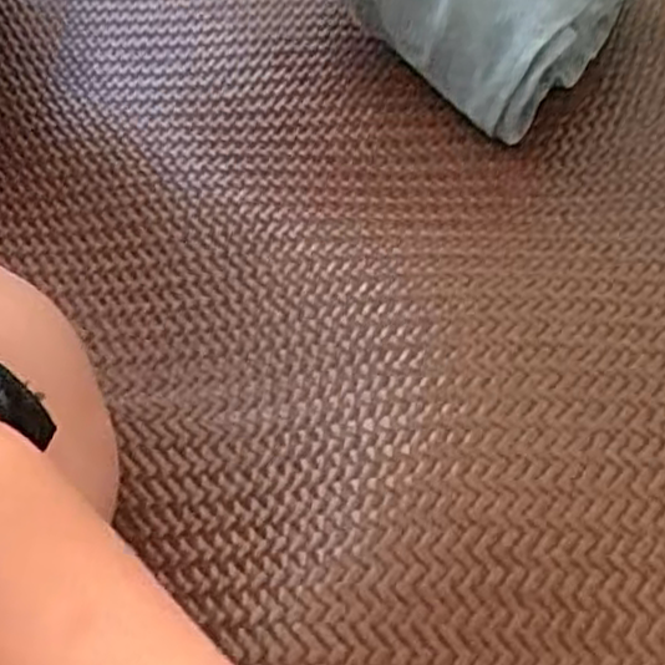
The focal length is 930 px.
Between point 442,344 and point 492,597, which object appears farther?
point 442,344

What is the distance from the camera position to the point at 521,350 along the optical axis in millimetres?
323

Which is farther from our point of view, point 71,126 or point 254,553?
point 71,126

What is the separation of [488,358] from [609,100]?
175 mm

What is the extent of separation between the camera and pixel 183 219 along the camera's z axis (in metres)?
0.38

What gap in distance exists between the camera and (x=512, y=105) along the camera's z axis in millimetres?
384

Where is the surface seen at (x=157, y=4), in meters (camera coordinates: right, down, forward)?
(-0.097, -0.181, 0.508)

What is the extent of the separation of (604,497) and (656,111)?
210 mm

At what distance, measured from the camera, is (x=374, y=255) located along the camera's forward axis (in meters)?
0.36

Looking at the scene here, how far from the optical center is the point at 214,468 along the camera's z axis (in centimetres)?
31.5

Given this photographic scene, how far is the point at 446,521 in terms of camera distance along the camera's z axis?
281mm

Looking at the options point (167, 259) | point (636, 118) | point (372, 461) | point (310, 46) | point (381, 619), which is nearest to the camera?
point (381, 619)

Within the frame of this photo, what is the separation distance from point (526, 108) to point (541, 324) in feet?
0.36

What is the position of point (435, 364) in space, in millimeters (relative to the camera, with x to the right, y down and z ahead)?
(35, 11, 320)

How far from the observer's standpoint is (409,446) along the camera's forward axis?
0.30m

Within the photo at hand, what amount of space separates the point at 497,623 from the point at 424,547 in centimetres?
2.9

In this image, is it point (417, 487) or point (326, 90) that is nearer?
point (417, 487)

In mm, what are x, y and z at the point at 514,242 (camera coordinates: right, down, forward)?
(71, -35, 364)

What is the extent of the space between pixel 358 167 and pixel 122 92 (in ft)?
0.43

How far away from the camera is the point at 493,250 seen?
360 mm

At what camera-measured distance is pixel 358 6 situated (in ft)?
1.49

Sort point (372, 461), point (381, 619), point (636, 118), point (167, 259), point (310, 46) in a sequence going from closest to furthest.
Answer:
point (381, 619) < point (372, 461) < point (167, 259) < point (636, 118) < point (310, 46)

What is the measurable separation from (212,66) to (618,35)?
200mm
